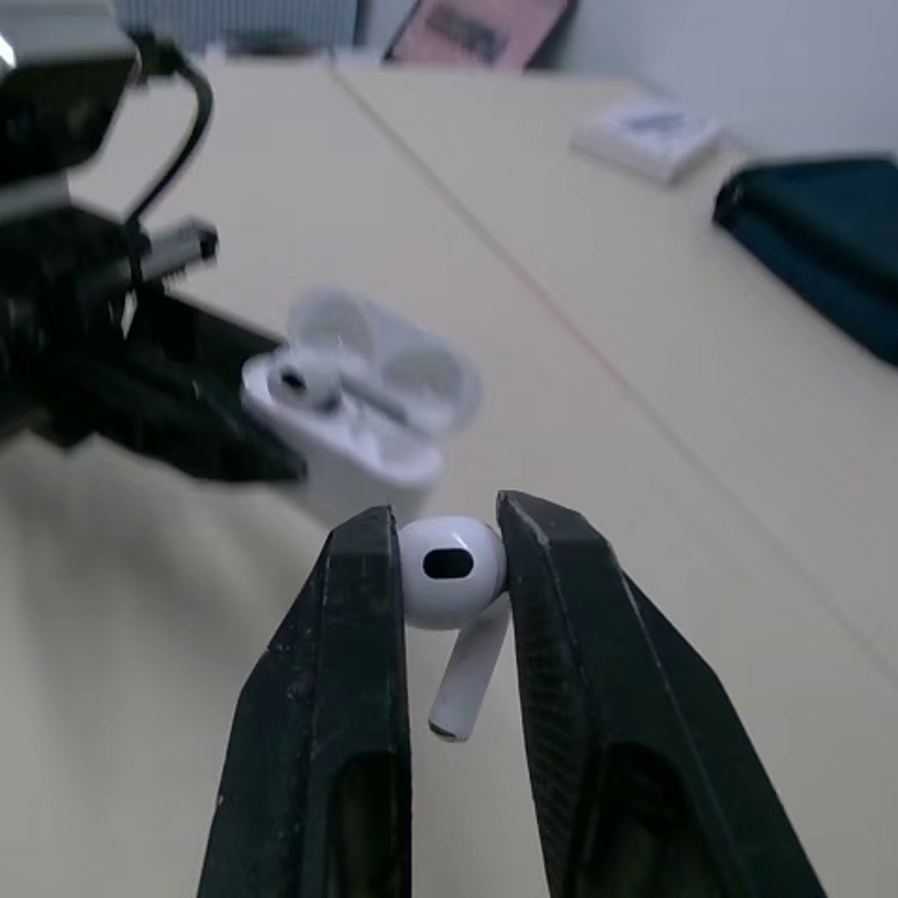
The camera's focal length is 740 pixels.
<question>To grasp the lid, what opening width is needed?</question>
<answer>0.020 meters.</answer>
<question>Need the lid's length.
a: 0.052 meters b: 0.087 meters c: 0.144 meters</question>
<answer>a</answer>
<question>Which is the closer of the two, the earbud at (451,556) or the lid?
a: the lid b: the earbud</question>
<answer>b</answer>
